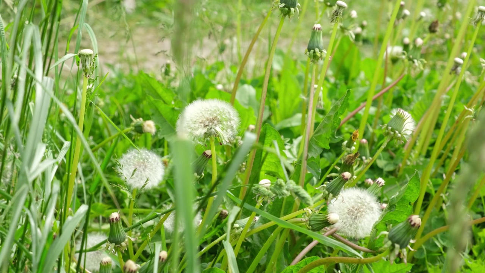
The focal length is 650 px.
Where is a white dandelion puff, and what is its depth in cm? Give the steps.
Pixel: (208, 121)
Endpoints: (177, 121), (240, 121)
Apparent size = 240 - 177 = 63 px
Actual size ≈ 4.2 cm
Depth = focal length × actual size / apparent size = 650 × 4.2 / 63 = 43.3 cm
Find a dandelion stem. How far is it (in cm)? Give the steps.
Pixel: (443, 125)
Endpoints: (414, 212), (479, 23)
Apparent size = √((479 - 414)² + (212 - 23)²) = 200 px
Actual size ≈ 16.3 cm
Depth = focal length × actual size / apparent size = 650 × 16.3 / 200 = 53.0 cm
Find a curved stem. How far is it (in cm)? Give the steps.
Pixel: (262, 105)
Endpoints: (241, 198), (282, 16)
Apparent size = √((282 - 241)² + (198 - 16)²) = 187 px
Actual size ≈ 12.9 cm
Depth = focal length × actual size / apparent size = 650 × 12.9 / 187 = 44.8 cm
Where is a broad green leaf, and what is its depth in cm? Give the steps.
Pixel: (396, 209)
Endpoints: (370, 247), (419, 174)
Apparent size = √((419 - 370)² + (247 - 174)²) = 88 px
Actual size ≈ 6.2 cm
Depth = focal length × actual size / apparent size = 650 × 6.2 / 88 = 45.8 cm
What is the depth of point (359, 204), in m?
0.443
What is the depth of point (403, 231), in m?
0.382
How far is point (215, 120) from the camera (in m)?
0.435
